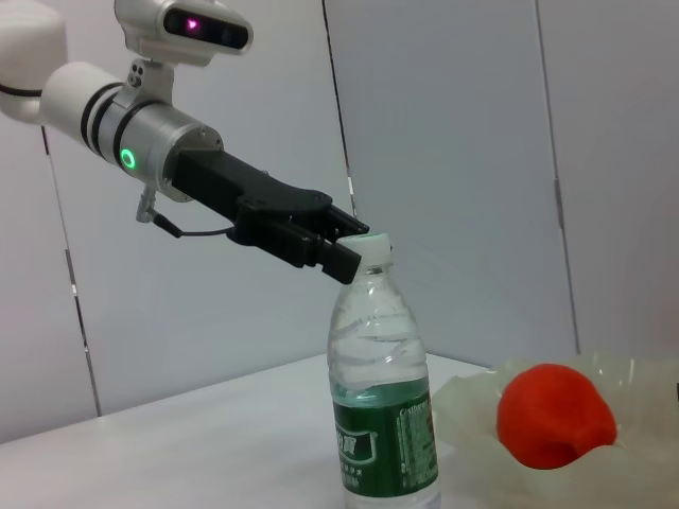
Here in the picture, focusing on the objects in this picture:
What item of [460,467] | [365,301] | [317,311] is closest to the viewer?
[365,301]

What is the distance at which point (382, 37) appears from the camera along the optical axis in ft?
2.75

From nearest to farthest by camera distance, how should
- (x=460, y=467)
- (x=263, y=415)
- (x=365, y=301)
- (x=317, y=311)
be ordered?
(x=365, y=301)
(x=460, y=467)
(x=263, y=415)
(x=317, y=311)

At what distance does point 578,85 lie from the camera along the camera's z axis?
1.910 ft

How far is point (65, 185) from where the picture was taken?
79.4 centimetres

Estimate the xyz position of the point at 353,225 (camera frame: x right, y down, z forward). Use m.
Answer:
(0.005, -0.022, 0.453)

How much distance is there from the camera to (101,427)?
754 mm

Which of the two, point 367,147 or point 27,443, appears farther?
point 367,147

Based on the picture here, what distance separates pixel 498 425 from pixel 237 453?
0.845 ft

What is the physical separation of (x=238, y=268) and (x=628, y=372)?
0.53 meters

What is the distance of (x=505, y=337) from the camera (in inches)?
28.67

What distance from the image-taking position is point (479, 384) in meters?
0.55

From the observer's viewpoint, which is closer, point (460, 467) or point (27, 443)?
point (460, 467)

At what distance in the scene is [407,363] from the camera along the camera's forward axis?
43.0 centimetres

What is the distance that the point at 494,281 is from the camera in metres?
0.73

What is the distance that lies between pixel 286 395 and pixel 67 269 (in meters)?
0.31

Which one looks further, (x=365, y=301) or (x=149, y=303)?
(x=149, y=303)

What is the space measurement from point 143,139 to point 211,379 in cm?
49.3

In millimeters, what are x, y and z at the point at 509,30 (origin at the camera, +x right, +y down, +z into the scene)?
(162, -225, 644)

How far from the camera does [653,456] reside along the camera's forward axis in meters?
0.47

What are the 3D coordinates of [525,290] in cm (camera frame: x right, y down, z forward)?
(19.1, 3.7, 68.8)

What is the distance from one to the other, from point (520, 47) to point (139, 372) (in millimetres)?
599

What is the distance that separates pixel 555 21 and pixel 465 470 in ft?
1.33
